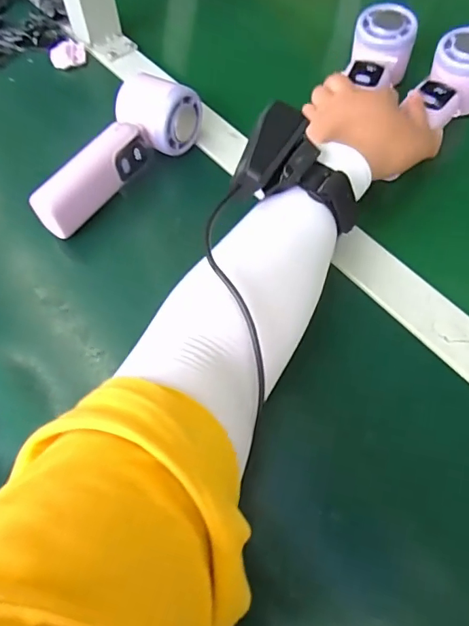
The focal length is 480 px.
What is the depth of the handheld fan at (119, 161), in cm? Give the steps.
Edge pixels: (33, 211), (195, 91)
Physical span ~ 16.6 cm
Apparent span = sqrt((195 - 33)**2 + (211 - 91)**2) = 202 px
Depth = focal length * physical span / apparent span = 480 * 16.6 / 202 = 39.4 cm
